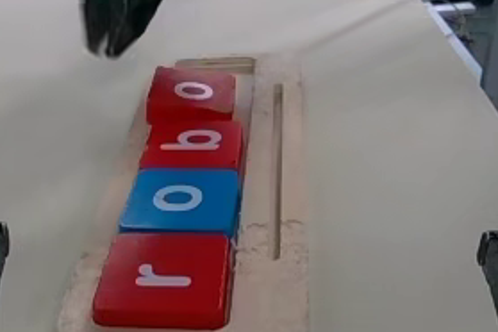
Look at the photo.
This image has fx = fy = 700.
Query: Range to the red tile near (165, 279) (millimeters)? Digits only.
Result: 173
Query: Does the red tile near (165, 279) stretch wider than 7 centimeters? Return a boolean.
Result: False
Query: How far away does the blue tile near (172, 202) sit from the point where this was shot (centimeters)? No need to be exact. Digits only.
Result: 20
